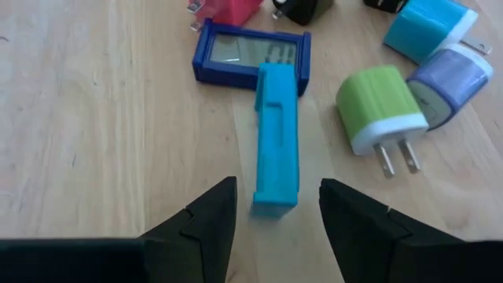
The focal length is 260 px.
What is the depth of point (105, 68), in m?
0.147
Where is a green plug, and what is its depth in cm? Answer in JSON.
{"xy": [381, 114], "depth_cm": 11.1}
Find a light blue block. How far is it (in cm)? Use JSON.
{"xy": [275, 196], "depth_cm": 9.1}
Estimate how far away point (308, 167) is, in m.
0.130
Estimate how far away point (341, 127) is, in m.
0.140
